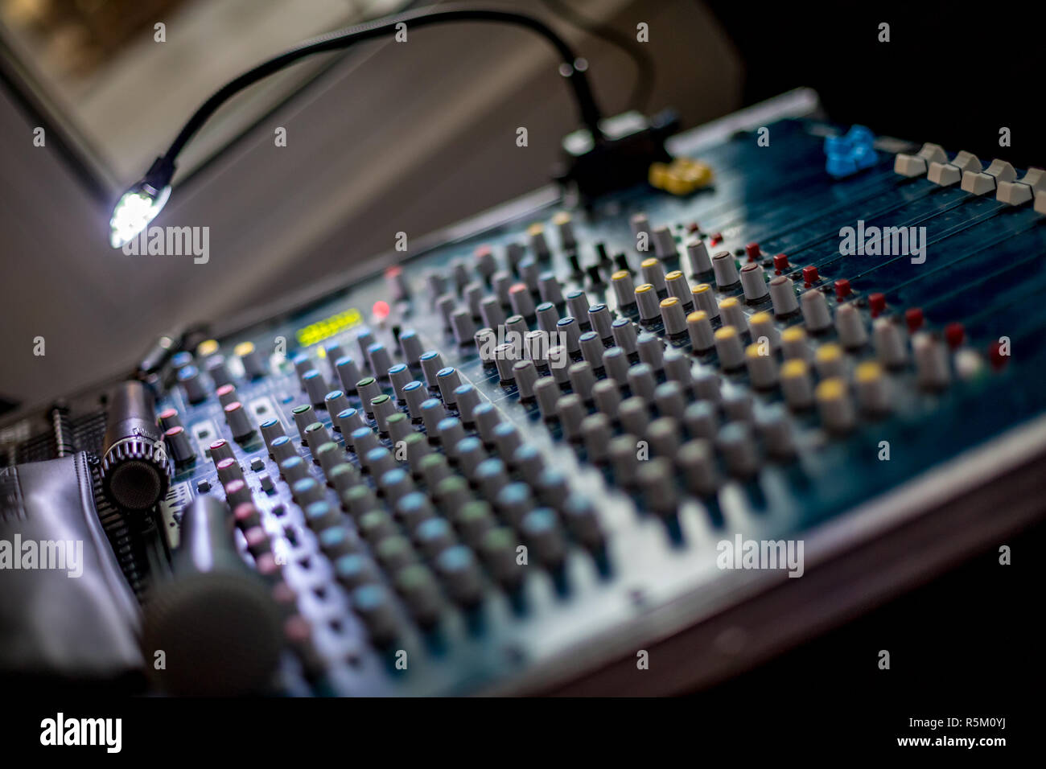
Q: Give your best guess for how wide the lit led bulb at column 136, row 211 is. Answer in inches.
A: Approximately 0.8in.
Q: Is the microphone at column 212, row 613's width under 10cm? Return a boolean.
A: True
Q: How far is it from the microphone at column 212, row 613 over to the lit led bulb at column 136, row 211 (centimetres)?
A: Approximately 28.4cm.
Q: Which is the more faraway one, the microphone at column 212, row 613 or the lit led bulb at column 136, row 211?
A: The lit led bulb.
